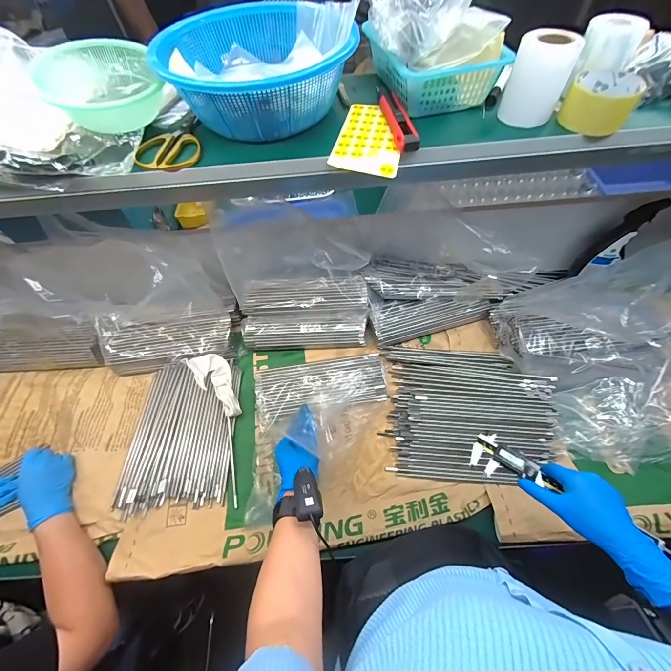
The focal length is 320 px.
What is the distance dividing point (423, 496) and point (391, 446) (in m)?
0.107

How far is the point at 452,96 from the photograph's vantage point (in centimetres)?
45.8

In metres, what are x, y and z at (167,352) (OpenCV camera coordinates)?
(-0.387, 0.039, 0.742)

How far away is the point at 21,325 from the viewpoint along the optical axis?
69.9 cm

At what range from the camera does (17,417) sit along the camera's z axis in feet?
2.403

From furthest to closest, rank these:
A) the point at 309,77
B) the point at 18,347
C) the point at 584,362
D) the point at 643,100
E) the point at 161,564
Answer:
the point at 18,347 → the point at 584,362 → the point at 161,564 → the point at 643,100 → the point at 309,77

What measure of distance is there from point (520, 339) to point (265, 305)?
55.6 centimetres

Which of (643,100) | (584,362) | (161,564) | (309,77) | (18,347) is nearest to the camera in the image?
(309,77)

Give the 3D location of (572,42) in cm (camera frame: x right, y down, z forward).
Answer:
(29.3, -36.2, 39.9)

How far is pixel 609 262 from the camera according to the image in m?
0.756

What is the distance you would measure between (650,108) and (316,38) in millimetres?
506

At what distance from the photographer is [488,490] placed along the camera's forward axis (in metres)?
0.605

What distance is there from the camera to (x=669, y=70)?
45.3 cm

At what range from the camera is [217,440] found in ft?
2.192

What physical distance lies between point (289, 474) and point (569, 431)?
0.561 meters

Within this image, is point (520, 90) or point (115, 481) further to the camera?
point (115, 481)

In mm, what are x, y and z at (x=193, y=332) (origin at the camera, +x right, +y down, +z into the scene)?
(-327, -6, 745)

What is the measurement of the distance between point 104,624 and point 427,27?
98.8 cm

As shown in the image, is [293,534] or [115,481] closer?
[293,534]

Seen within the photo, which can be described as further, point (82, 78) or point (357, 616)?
point (82, 78)

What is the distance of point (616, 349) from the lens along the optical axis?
2.070 ft

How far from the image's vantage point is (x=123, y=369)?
76.6cm

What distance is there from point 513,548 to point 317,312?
1.893 ft
